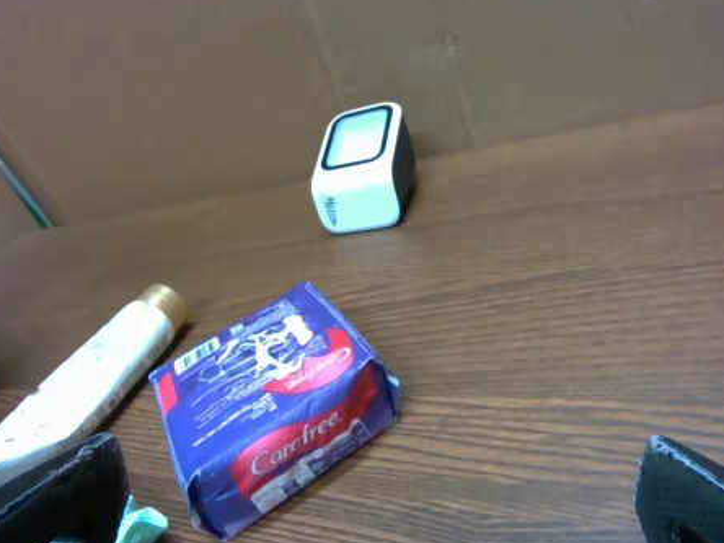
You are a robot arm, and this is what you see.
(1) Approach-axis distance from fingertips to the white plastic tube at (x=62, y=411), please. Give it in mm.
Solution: 232 mm
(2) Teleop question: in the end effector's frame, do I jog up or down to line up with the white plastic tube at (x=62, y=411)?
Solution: down
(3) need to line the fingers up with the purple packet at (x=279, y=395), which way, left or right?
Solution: left
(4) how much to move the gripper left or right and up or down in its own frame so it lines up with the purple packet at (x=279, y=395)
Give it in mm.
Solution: left by 56 mm, then down by 115 mm
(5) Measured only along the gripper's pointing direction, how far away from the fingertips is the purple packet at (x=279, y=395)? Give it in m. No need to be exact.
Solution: 0.17 m
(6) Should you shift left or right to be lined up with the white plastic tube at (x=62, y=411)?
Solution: left
